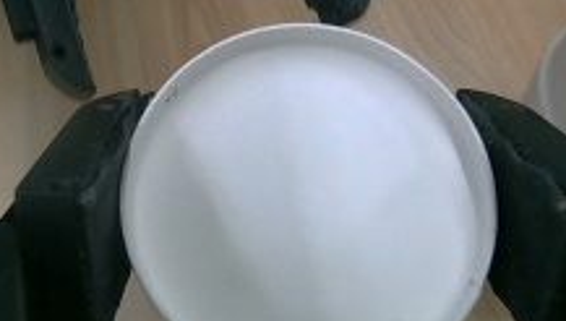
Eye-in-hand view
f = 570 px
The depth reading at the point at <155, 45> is 31.0 cm.
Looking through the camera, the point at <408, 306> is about 8.0 cm away.
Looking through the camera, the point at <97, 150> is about 7.7 cm away.
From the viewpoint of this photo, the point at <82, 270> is 7.1 cm away.
